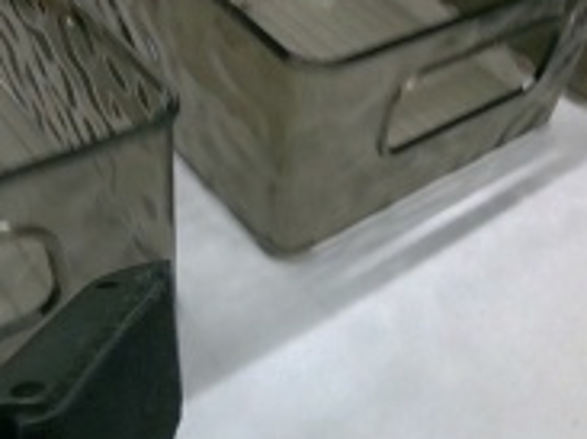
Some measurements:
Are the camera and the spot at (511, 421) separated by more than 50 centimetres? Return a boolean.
False

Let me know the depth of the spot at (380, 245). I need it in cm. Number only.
23.9

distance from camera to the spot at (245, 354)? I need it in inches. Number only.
8.0

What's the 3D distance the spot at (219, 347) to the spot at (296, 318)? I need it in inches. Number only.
1.0

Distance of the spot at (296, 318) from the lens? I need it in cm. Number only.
21.5

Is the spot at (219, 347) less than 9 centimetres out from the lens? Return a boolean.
False

